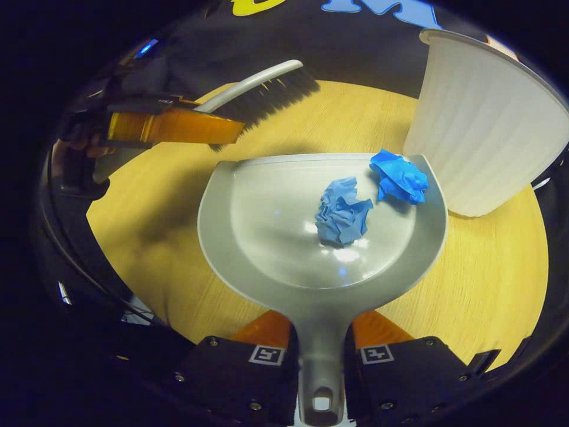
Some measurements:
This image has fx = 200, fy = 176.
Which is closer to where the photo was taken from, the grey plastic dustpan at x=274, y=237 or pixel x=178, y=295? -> the grey plastic dustpan at x=274, y=237
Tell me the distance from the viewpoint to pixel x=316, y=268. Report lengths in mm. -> 150 millimeters
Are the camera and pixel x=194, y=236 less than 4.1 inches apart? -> no
